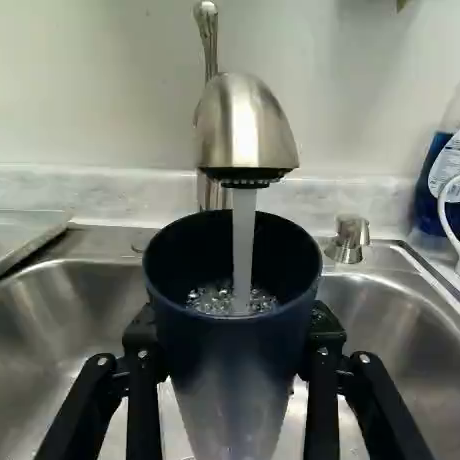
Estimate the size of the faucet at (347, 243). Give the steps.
Actual size: about 6.7 cm
Edge pixels: (341, 262), (358, 216)
Apparent size = sqrt((358 - 341)^2 + (262 - 216)^2) = 49 px
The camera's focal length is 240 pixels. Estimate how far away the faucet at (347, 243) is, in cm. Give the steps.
Distance from the camera = focal length * actual size / apparent size = 240 * 6.7 / 49 = 32.8 cm
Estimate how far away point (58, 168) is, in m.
0.416
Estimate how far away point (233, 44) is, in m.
0.327
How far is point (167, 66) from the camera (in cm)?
34.5
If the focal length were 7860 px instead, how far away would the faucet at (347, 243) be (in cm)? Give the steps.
Distance from the camera = focal length * actual size / apparent size = 7860 * 6.7 / 49 = 1074.7 cm
